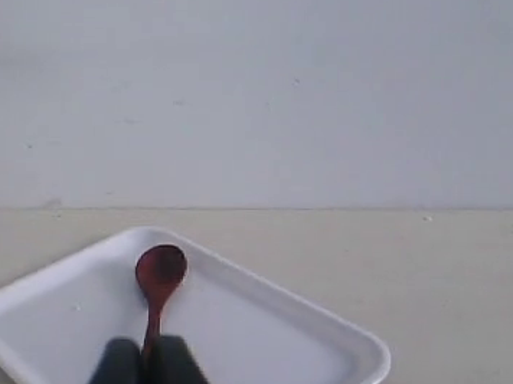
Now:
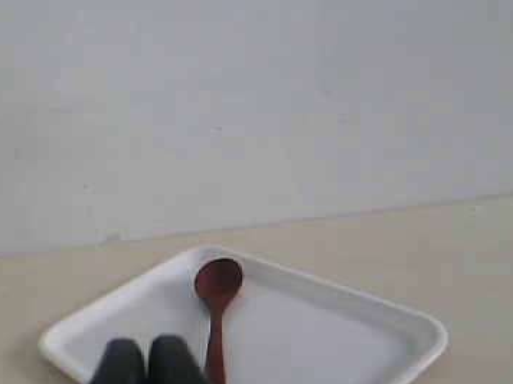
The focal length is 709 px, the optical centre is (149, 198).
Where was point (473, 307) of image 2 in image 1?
[418, 328]
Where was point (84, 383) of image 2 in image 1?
[3, 367]
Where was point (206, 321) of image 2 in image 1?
[144, 312]
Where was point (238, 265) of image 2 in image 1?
[183, 255]
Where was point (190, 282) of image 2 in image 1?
[132, 267]
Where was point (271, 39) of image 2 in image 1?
[247, 18]
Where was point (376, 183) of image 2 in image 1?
[332, 181]
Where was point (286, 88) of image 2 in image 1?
[255, 72]
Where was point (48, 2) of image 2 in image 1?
out of view
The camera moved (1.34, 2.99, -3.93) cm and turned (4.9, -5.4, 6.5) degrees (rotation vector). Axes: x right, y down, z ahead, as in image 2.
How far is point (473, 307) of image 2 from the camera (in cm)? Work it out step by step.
Same point in image 1: (418, 328)
Lens distortion: small
Without the rotation = (418, 328) rotated by (-4.9, 5.4, -6.5) degrees = (521, 361)
Shift in y = 361 - 307 = 54 px
Pixels from centre = 361 - 198 = 163 px
Depth = (focal length * move down - pixels from centre * move ahead) / shift = (709 * 2.99 - 163 * (-3.93)) / 54 = (2119.91 - (-640.59)) / 54 = 2760.5 / 54 = 51.1 cm
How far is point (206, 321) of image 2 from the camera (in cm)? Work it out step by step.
Same point in image 1: (144, 312)
Lens distortion: small
Without the rotation = (144, 312) rotated by (-4.9, 5.4, -6.5) degrees = (228, 372)
Shift in y = 372 - 321 = 51 px
Pixels from centre = 372 - 198 = 174 px
Depth = (focal length * move down - pixels from centre * move ahead) / shift = (709 * 2.99 - 174 * (-3.93)) / 51 = (2119.91 - (-683.82)) / 51 = 2803.73 / 51 = 55.0 cm
